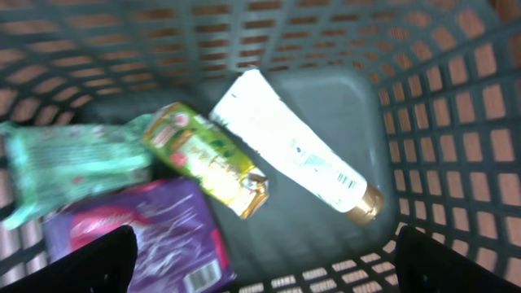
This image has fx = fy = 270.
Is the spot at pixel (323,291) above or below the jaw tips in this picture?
below
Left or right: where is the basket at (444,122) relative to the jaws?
right
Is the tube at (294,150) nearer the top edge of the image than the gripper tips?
yes
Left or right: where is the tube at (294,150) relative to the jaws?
right
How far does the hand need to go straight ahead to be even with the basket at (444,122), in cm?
~16.4 cm
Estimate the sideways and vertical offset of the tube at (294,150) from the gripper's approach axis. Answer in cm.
right: 3.6 cm, then down: 6.1 cm
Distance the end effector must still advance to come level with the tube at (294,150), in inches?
~7.5 in
